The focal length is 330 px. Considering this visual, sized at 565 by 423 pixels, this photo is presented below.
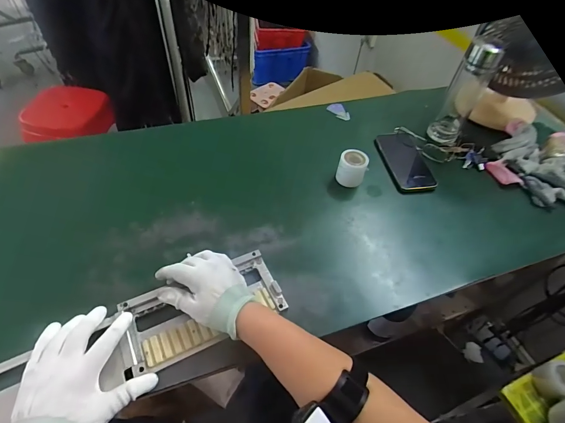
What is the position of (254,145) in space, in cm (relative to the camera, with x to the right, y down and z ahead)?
(-6.0, -14.3, 71.7)

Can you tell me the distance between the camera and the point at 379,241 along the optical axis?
0.554m

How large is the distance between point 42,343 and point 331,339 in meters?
0.673

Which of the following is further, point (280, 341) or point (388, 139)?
point (388, 139)

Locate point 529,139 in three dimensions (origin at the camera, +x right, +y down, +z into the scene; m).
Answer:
(0.506, -0.148, 0.678)

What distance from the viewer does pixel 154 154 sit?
0.695 metres

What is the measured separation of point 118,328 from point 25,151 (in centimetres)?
40.2

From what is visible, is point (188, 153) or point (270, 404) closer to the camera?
point (270, 404)

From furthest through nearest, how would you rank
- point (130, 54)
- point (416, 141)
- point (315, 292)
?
point (130, 54), point (416, 141), point (315, 292)

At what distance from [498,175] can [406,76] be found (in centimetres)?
102.4

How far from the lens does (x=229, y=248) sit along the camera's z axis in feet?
1.703

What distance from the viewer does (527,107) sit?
730 mm

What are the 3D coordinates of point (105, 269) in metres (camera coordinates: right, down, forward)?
(-0.257, 0.084, 0.479)

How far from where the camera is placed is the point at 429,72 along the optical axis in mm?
1398

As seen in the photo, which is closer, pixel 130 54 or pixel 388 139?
pixel 388 139

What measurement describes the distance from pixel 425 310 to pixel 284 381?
668 mm

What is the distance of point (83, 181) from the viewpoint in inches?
24.57

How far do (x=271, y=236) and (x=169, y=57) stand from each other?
64.6 cm

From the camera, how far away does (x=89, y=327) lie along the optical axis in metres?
0.397

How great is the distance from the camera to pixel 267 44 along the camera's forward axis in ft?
6.964

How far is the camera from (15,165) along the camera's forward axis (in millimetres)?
562

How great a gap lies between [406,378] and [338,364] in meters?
0.890

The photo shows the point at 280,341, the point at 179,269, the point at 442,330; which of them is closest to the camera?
the point at 280,341
